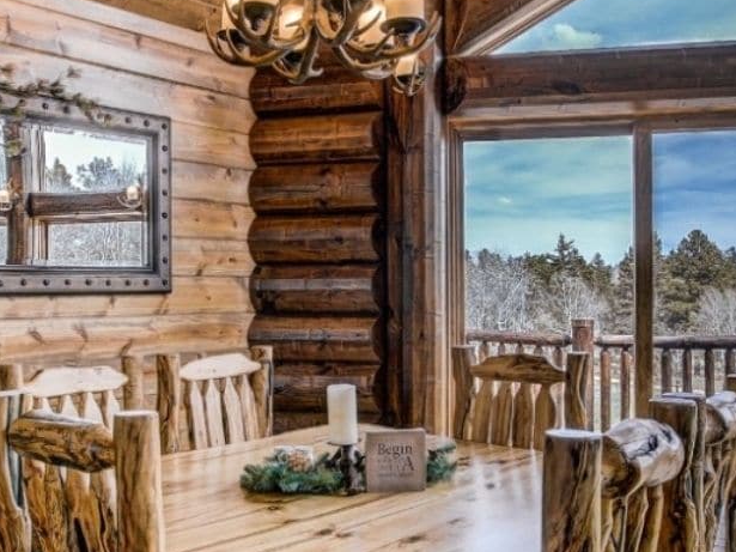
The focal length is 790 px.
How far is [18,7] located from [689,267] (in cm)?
321

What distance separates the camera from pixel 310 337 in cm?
396

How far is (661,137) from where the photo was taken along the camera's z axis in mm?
3939

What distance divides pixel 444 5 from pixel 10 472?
320 cm

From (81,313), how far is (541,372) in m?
1.90

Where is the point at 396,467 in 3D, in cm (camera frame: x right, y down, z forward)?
(7, 50, 201)

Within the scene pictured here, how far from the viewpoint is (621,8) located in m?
3.96

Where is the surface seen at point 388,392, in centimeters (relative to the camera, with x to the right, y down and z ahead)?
(10, 58, 390)

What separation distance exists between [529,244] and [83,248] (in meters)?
2.15

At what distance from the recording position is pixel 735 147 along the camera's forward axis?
392cm

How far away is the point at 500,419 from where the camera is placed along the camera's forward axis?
2.82m

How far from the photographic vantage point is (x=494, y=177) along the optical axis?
4.06 m

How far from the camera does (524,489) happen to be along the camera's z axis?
2079mm

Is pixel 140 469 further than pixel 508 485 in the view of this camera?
No

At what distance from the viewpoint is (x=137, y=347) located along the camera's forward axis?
347 centimetres

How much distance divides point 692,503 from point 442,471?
2.74ft

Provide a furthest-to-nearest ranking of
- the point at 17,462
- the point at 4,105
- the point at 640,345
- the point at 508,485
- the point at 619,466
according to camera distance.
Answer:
1. the point at 640,345
2. the point at 4,105
3. the point at 508,485
4. the point at 17,462
5. the point at 619,466

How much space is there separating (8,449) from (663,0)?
3.62m

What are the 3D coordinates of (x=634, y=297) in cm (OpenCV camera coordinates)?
(129, 11, 392)

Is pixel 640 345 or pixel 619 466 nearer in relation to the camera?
pixel 619 466

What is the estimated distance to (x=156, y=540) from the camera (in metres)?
1.24

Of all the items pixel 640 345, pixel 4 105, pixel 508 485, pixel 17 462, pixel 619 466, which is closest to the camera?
pixel 619 466

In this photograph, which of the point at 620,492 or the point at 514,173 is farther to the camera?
the point at 514,173
